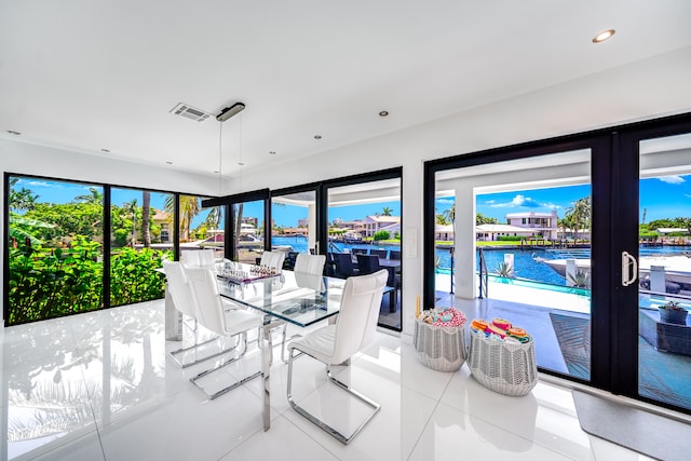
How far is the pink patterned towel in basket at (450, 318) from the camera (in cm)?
250.2
